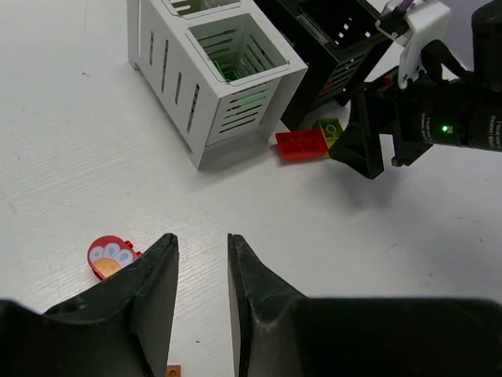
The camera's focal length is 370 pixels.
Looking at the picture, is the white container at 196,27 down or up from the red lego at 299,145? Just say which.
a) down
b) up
b
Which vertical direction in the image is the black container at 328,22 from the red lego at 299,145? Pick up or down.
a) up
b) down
a
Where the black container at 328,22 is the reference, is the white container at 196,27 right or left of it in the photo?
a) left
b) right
a
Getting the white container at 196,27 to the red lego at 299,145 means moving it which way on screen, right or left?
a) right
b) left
a
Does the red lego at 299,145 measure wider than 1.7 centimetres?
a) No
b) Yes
b
